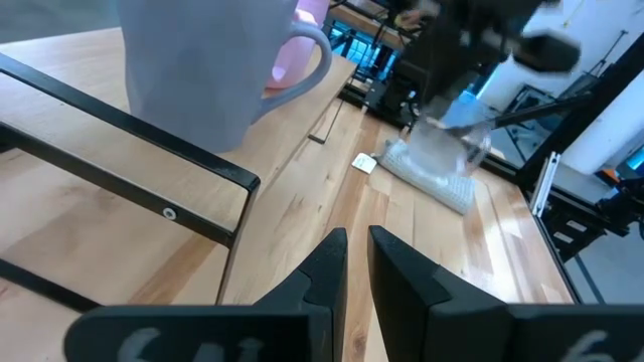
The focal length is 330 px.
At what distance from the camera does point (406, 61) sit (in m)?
0.70

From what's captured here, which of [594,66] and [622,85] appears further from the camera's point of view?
[594,66]

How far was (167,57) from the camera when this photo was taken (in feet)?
0.53

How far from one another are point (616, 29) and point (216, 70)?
5025 millimetres

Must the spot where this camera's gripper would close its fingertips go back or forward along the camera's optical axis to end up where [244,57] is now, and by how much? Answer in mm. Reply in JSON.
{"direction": "forward", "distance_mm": 59}

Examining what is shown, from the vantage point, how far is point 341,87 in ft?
1.36

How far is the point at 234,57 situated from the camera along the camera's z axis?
0.545ft

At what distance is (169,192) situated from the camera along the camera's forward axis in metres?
0.17

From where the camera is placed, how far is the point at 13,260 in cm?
25.8

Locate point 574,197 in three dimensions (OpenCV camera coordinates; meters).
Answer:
(0.640, 0.034, 0.830)

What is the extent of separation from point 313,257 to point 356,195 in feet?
1.45

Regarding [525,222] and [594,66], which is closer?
[525,222]

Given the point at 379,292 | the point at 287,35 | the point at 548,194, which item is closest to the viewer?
the point at 379,292

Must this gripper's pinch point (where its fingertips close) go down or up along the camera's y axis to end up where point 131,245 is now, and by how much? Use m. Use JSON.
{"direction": "down", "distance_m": 0.039}

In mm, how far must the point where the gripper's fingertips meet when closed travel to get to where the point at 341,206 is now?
372

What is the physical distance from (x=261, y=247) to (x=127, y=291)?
138 mm

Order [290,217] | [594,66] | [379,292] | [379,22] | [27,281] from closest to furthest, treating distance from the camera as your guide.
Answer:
1. [379,292]
2. [27,281]
3. [290,217]
4. [379,22]
5. [594,66]

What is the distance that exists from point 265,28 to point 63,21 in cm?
304.8

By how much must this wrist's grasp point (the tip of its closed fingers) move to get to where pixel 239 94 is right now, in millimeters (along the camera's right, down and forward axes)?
(-59, -71, 78)

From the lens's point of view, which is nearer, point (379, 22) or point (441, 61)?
point (441, 61)

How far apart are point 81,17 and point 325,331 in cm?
332.5

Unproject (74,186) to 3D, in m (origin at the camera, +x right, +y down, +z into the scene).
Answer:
(-0.257, 0.002, 0.330)

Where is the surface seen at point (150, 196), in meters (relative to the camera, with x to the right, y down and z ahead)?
(-0.092, 0.006, 0.170)

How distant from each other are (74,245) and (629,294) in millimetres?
2934

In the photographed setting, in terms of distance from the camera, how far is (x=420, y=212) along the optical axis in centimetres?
54.8

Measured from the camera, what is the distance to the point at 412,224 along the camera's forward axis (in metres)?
0.51

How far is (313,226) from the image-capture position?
428 millimetres
